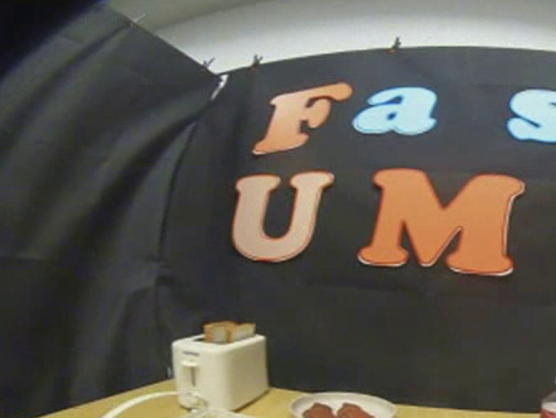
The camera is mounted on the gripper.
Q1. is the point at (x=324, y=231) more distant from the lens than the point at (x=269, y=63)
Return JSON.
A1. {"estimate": false}

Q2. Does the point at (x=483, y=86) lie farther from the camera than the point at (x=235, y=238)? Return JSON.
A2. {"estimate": false}

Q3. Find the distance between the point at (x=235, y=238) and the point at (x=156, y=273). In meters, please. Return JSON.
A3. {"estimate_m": 0.298}

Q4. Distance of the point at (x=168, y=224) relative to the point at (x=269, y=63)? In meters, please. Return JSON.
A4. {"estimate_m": 0.607}

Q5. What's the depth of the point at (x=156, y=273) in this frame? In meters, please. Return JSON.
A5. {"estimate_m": 1.210}

